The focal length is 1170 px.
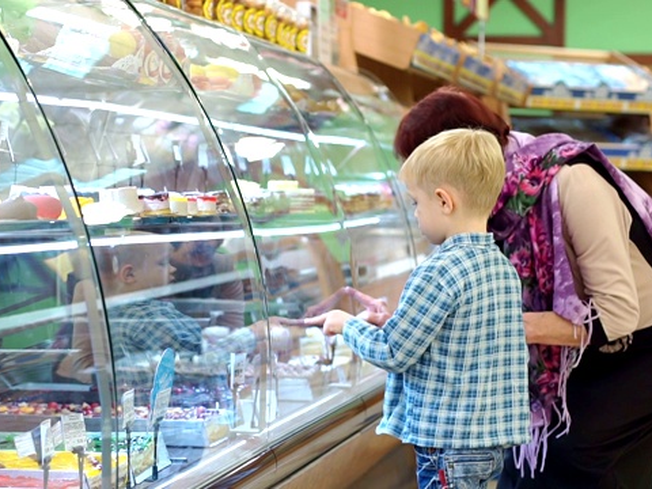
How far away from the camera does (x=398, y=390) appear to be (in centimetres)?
230

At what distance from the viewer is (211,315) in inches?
107

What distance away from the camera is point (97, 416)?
2209 millimetres

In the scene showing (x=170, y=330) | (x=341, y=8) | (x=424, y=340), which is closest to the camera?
(x=424, y=340)

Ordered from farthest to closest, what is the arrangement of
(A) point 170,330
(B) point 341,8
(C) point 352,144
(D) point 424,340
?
(B) point 341,8, (C) point 352,144, (A) point 170,330, (D) point 424,340

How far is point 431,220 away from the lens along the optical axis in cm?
222

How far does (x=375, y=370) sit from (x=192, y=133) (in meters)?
1.11

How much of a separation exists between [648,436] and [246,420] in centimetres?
90

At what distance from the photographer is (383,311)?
252 centimetres

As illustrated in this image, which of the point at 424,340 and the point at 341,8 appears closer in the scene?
the point at 424,340

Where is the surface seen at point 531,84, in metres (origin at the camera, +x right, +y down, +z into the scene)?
(1.44, -1.11, 8.21)

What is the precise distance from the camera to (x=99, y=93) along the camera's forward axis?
2.50 metres

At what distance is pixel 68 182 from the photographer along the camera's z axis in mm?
1931

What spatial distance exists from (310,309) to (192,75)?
713 millimetres

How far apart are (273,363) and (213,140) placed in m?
0.54

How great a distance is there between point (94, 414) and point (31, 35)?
74 centimetres

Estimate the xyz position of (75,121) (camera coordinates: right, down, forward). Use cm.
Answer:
(-52, -26, 244)

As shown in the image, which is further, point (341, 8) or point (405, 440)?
point (341, 8)

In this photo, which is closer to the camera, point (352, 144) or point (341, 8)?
point (352, 144)

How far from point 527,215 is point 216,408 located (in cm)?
80

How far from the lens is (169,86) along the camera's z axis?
2.65 m

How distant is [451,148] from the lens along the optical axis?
2172 millimetres

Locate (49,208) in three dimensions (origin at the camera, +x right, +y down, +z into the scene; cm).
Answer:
(-47, -6, 199)
